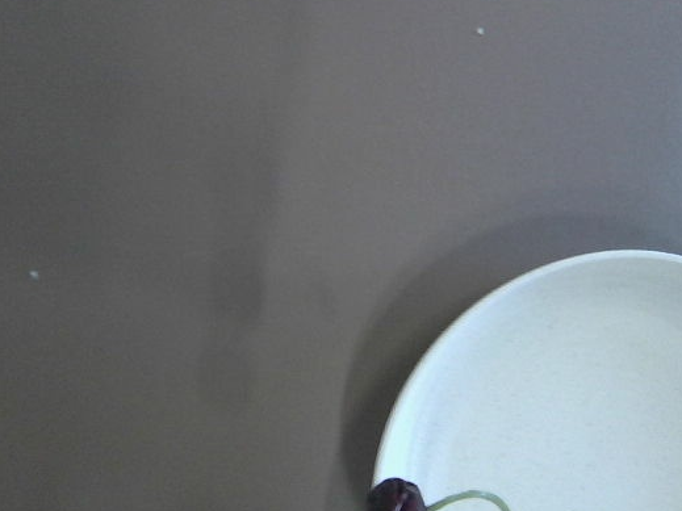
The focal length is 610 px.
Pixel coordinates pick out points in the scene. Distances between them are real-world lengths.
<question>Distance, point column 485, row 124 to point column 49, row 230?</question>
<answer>7.4 in</answer>
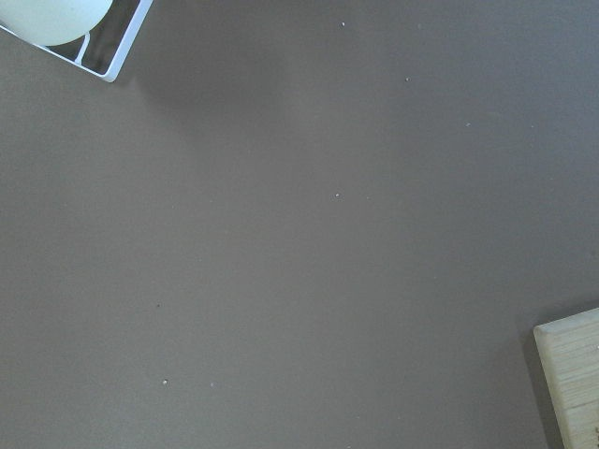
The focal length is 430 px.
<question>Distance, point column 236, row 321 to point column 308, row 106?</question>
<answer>7.2 in</answer>
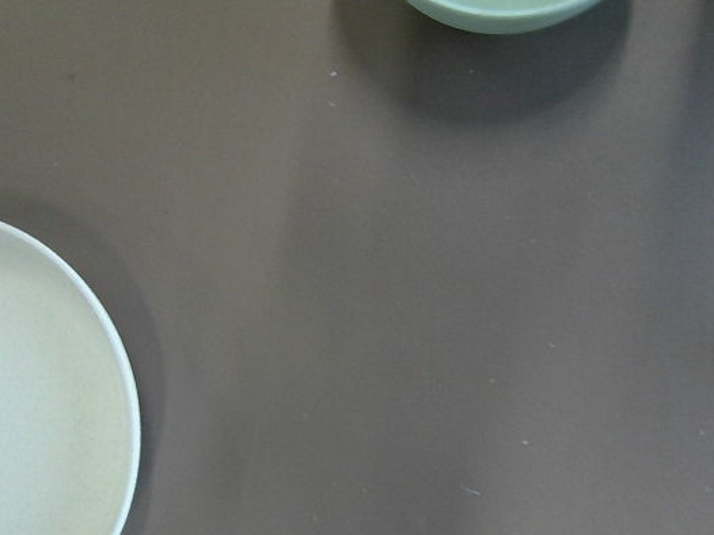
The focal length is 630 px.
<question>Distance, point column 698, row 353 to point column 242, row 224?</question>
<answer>8.4 in</answer>
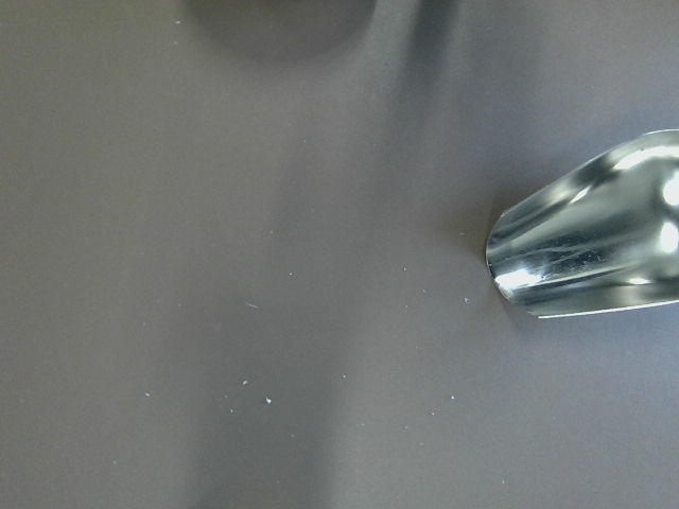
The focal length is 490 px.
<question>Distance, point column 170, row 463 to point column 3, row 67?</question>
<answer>11.5 in</answer>
